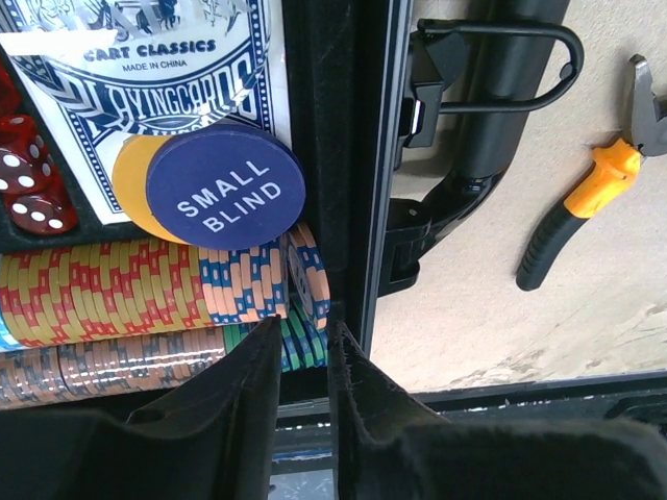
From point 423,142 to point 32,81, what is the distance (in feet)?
0.316

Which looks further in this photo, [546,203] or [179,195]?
[546,203]

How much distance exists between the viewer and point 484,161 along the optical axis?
157 millimetres

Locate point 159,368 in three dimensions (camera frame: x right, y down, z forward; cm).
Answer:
(-7.3, 5.0, 18.6)

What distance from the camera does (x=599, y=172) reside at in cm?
18.9

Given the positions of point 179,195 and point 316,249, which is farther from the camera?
point 316,249

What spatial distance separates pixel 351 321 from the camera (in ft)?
0.581

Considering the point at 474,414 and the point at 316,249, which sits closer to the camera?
the point at 316,249

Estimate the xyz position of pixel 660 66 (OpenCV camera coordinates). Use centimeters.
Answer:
(11.9, -6.7, 16.3)

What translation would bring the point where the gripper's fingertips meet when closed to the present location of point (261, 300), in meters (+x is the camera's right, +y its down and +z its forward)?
(-0.016, -0.008, 0.010)

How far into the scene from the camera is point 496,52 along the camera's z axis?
128 mm

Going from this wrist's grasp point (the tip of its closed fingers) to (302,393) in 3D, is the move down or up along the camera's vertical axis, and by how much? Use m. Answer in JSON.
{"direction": "down", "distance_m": 0.044}

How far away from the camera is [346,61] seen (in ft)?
0.335

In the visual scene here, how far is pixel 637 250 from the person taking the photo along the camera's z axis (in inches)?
9.92

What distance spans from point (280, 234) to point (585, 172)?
0.140 metres

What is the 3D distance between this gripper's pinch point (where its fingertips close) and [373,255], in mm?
34

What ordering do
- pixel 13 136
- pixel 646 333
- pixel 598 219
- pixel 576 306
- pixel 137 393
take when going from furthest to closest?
pixel 646 333 → pixel 576 306 → pixel 598 219 → pixel 137 393 → pixel 13 136

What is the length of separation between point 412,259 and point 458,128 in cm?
5.3

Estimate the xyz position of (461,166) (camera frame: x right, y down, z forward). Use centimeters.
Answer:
(4.6, -3.0, 16.1)

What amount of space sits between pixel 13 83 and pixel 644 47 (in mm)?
200

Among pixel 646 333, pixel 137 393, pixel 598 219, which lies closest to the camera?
pixel 137 393

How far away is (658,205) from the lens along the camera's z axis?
0.737 feet

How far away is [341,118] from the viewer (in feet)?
0.371

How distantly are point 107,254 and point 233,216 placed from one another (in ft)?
0.160

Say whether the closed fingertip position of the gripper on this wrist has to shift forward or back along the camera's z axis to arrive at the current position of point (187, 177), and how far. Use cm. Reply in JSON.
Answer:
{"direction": "back", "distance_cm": 2.1}

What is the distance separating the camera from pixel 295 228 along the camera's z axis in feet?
0.525

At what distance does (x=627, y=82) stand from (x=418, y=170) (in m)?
0.078
